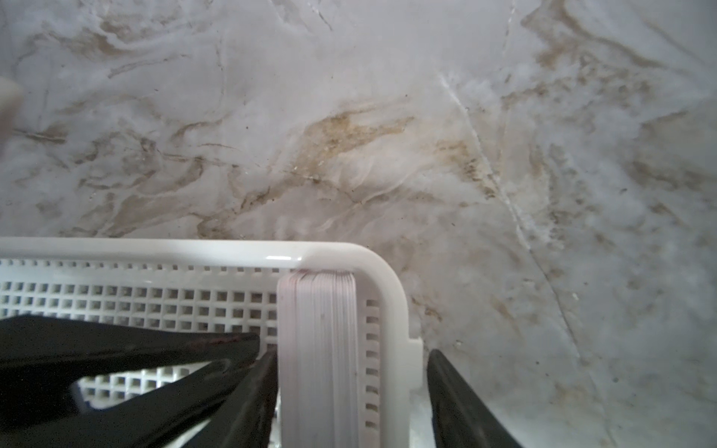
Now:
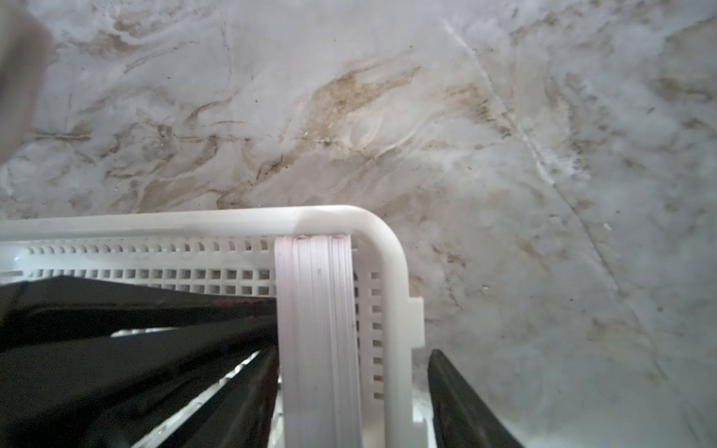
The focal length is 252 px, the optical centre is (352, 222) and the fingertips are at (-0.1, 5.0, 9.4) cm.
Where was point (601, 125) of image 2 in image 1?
[578, 199]
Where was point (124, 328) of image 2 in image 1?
[88, 375]
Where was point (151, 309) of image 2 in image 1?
[119, 357]
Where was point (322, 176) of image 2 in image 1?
[308, 213]
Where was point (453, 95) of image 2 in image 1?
[443, 150]
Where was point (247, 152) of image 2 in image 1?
[233, 179]
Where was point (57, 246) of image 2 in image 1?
[29, 260]
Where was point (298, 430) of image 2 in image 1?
out of view
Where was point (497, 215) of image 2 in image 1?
[476, 273]
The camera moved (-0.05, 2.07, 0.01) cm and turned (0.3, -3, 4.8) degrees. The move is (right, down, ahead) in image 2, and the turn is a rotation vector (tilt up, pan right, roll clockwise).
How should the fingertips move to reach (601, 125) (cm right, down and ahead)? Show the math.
In image 1: (578, 199)
Lens distortion: small, but non-square pixels can throw off triangulation
Depth ≈ 10.6 cm
Right of the camera ≈ 10.5 cm
Down from the camera ≈ -3.8 cm
Offset = (right, down, depth) − fingertips = (10.5, -3.8, 10.6) − (-0.1, 5.0, 9.4) = (10.6, -8.8, 1.2) cm
Between the fingers? no
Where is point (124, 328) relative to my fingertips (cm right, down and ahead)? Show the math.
In image 1: (88, 375)
Lens distortion: small
Without the rotation = (88, 375) rotated by (-0.3, 3, -4.8) degrees = (126, 389)
Disparity in y = 389 − 328 = 61 px
Pixels from centre = 389 − 222 = 167 px
Depth = (focal length × move down − pixels from centre × move ahead) ÷ disparity = (252 × 2.07 − 167 × 0.01) ÷ 61 = (521.64 − 1.67) ÷ 61 = 519.97 ÷ 61 = 8.5 cm
Right of the camera ≈ -7.7 cm
Down from the camera ≈ 3.4 cm
Offset = (right, down, depth) − fingertips = (-7.7, 3.4, 8.5) − (-0.1, 5.0, 9.4) = (-7.6, -1.6, -0.9) cm
Between the fingers? no
